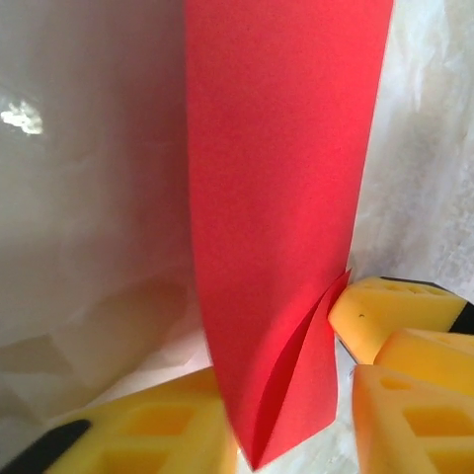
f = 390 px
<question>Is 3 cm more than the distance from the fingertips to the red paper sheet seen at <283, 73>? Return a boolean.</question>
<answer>False</answer>
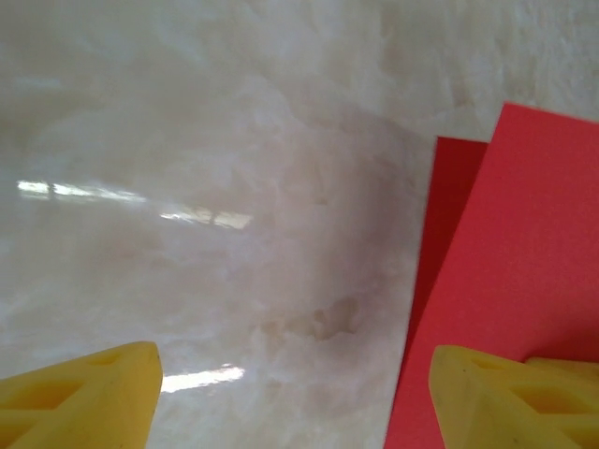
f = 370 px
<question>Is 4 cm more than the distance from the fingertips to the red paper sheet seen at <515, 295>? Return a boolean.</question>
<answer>False</answer>
